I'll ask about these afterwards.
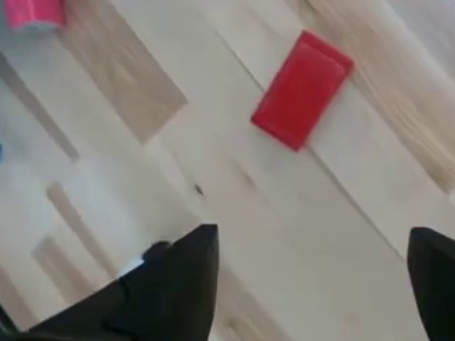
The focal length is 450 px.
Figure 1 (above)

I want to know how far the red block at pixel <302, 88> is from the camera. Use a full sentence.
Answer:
In camera coordinates, the red block at pixel <302, 88> has a depth of 10.2 inches.
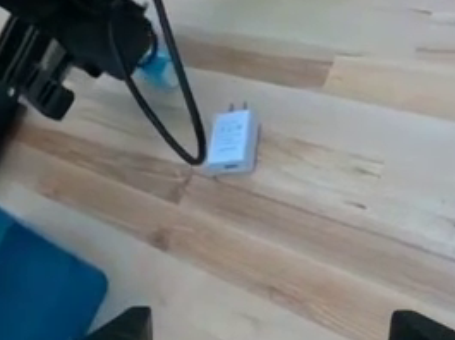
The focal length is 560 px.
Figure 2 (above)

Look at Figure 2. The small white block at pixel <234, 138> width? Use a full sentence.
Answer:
Edge to edge, the small white block at pixel <234, 138> spans 1.6 inches.
